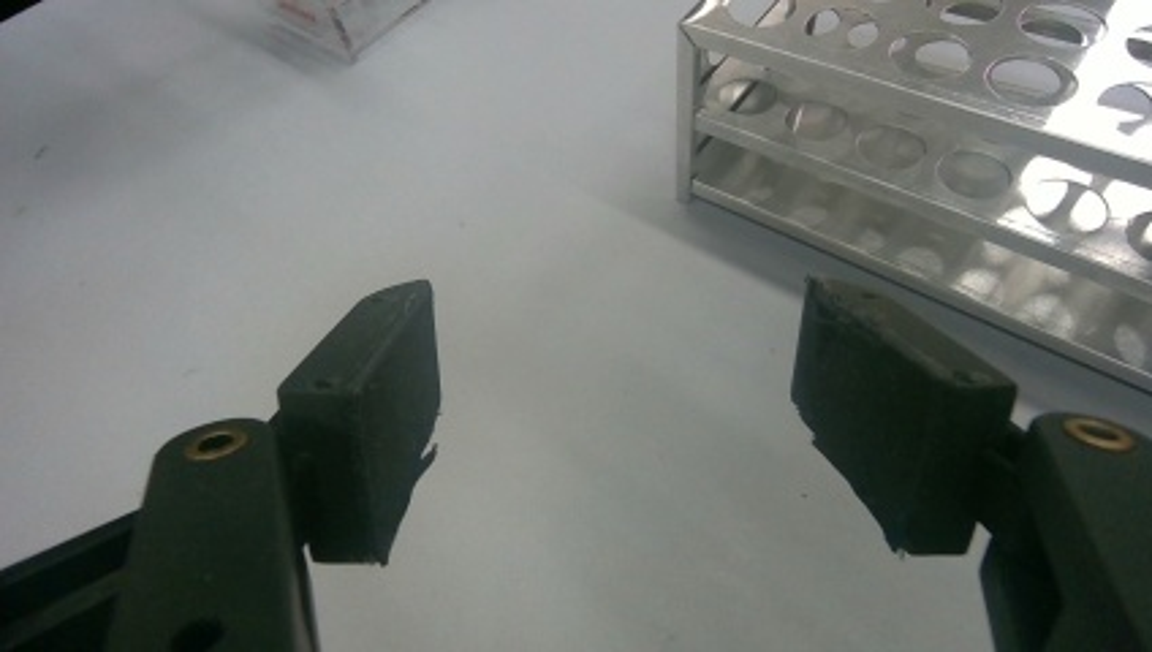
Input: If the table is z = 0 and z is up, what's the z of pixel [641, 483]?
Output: 0.0 inches
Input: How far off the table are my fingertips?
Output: 2.9 inches
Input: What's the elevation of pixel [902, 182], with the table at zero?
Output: 1.8 inches
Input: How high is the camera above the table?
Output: 6.8 inches
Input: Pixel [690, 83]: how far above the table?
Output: 2.1 inches
